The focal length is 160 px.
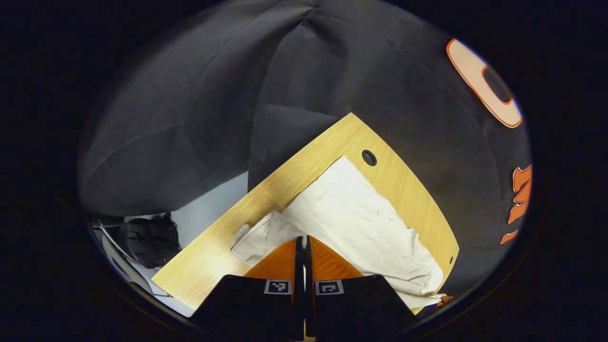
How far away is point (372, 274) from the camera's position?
243mm

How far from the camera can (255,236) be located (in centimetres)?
19.8

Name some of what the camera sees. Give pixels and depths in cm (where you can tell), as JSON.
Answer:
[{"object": "light wooden table", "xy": [399, 180], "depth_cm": 41.4}, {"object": "dark bag", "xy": [149, 237]}]

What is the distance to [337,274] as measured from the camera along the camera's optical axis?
0.076 metres

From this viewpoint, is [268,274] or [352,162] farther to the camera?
[352,162]

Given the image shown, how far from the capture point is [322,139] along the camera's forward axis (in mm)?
371

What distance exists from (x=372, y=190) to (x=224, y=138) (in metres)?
0.496

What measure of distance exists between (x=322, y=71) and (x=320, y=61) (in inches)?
1.46

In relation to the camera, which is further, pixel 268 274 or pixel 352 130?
pixel 352 130

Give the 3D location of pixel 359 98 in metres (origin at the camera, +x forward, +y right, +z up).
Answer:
(0.407, 0.180, 0.274)

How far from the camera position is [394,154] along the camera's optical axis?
0.470 m

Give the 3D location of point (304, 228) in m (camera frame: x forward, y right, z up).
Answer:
(0.250, 0.002, -0.109)

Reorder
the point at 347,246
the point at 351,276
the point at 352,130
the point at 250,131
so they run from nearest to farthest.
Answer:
the point at 351,276, the point at 347,246, the point at 352,130, the point at 250,131

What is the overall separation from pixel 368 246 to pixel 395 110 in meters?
0.431

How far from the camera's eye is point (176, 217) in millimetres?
664

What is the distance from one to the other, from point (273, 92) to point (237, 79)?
4.99 inches

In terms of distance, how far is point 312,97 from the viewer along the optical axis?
0.415 m

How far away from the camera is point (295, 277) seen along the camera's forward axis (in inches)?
2.90
